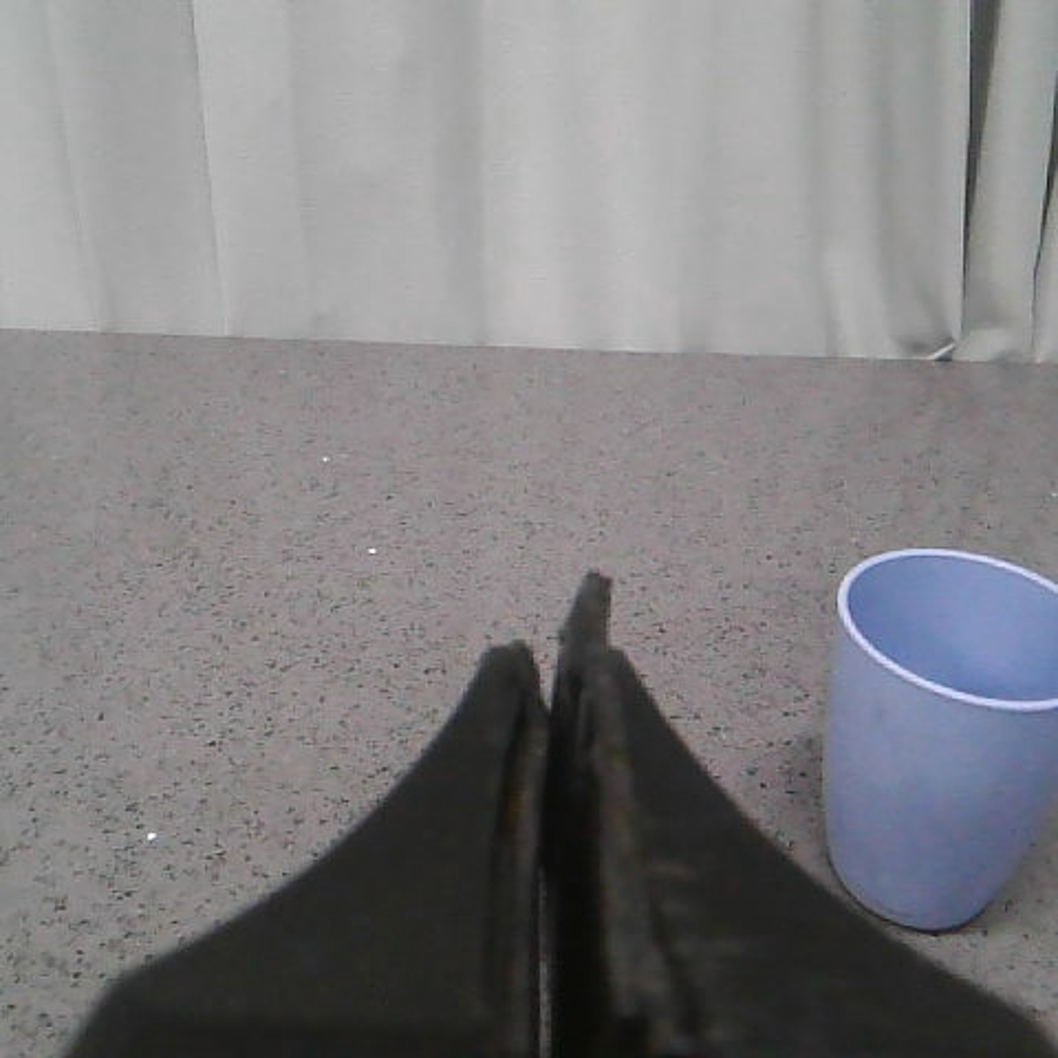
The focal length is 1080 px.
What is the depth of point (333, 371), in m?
0.735
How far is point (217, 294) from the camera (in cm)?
76.6
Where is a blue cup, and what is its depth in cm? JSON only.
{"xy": [962, 739], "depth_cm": 30.1}
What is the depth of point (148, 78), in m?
0.692
